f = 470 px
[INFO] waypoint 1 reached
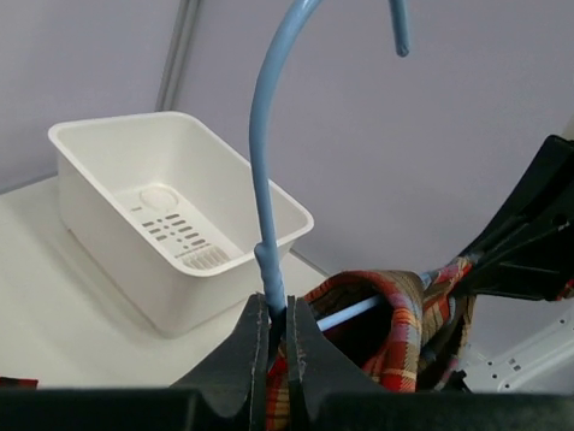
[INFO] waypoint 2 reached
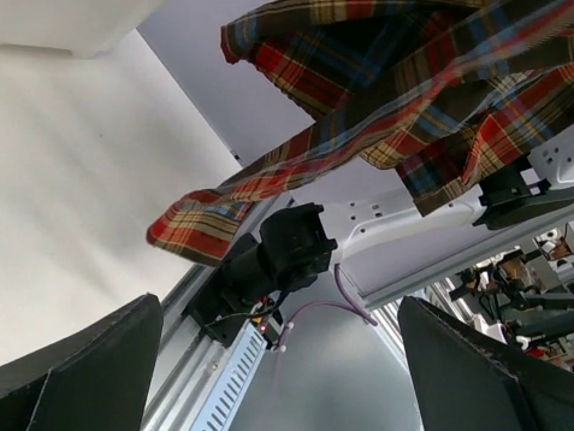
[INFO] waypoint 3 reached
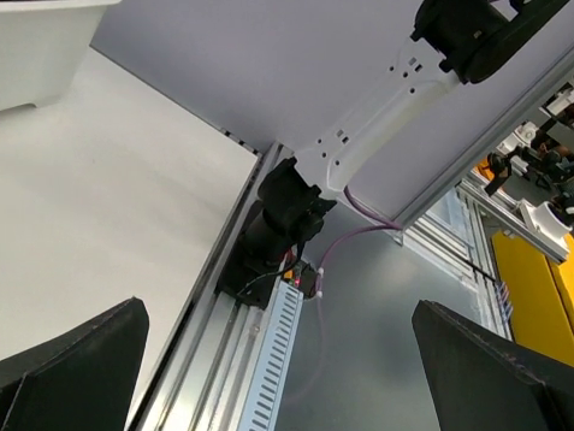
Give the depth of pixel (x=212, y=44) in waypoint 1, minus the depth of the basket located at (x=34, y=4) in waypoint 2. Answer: 0.513 metres.
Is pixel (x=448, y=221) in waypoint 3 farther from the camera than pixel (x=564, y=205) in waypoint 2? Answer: Yep.
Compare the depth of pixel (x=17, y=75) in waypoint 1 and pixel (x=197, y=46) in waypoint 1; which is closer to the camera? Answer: Pixel (x=17, y=75) in waypoint 1.
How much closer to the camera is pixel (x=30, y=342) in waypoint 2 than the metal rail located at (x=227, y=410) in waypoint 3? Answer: 0.102 metres.
